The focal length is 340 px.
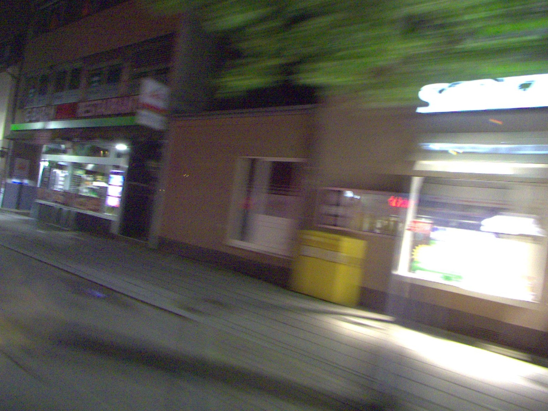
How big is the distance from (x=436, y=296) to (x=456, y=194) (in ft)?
18.0

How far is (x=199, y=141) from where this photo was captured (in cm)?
950

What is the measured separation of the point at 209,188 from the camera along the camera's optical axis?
357 inches

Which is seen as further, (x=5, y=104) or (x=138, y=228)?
(x=5, y=104)

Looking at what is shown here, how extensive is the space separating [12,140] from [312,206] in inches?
668

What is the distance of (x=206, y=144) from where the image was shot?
9.33 m

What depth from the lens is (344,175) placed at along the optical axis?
22.5ft

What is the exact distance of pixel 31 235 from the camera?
848 centimetres

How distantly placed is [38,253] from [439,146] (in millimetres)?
8135

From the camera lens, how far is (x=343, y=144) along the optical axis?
6907 millimetres

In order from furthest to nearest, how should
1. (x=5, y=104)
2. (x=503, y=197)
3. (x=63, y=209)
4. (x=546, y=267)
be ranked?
(x=5, y=104)
(x=63, y=209)
(x=503, y=197)
(x=546, y=267)

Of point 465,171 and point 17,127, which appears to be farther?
point 17,127

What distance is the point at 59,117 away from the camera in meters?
14.0

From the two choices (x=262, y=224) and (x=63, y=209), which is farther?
(x=63, y=209)

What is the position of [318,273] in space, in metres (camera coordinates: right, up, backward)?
(0.86, -1.27, -6.48)

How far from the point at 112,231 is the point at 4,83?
12.8 m

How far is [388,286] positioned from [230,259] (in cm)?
394

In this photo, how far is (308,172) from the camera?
737 cm

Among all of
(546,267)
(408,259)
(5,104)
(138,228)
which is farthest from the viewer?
(5,104)

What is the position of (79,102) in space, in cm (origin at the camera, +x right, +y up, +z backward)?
(-756, 386, -1335)

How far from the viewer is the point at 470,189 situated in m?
9.86

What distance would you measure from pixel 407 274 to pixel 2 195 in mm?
19976

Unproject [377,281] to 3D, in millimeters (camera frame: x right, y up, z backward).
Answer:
(1928, -1355, -6237)
